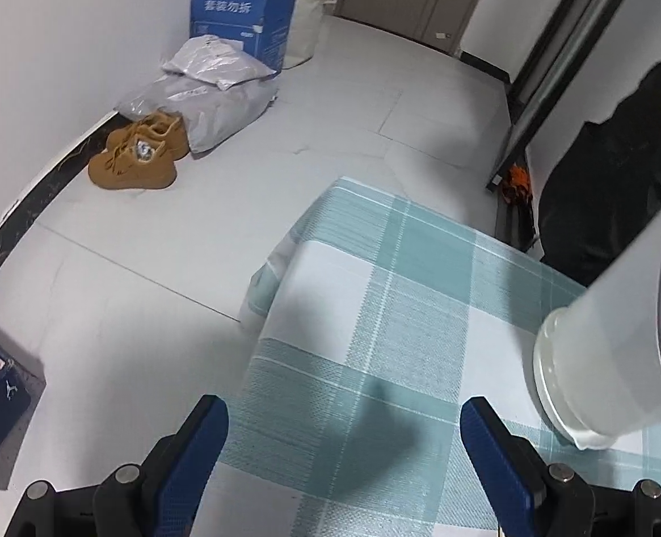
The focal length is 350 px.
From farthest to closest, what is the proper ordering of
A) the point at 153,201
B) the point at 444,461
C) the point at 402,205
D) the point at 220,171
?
the point at 220,171 > the point at 153,201 > the point at 402,205 > the point at 444,461

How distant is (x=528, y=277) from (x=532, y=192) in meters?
0.899

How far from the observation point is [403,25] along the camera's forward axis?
187.3cm

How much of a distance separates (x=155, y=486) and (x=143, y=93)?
1.079 m

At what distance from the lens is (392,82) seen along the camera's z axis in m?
1.378

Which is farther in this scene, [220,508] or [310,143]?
[310,143]

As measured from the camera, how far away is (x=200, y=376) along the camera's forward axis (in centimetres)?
55.4

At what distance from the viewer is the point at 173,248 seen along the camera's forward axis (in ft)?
2.257

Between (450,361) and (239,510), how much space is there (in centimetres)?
14.6

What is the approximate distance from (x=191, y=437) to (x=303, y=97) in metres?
1.238

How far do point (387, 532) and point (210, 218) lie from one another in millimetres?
722

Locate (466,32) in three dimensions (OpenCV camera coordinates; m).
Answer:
(0.835, -1.555, 1.759)

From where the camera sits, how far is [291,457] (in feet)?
0.492

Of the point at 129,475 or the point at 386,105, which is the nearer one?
the point at 129,475

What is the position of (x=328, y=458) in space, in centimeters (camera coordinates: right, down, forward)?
(-0.2, 9.2, 15.3)

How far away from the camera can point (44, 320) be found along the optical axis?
535 mm

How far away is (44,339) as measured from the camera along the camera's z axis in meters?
0.514

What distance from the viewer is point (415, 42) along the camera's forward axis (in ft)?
6.220

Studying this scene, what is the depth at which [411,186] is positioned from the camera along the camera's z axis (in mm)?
953

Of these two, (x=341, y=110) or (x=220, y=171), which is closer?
(x=220, y=171)

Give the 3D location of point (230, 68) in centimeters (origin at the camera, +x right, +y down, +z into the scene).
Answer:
(-29.4, -59.7, 88.6)

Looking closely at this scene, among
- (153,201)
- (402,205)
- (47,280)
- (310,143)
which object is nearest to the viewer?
(402,205)

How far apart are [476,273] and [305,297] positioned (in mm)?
130
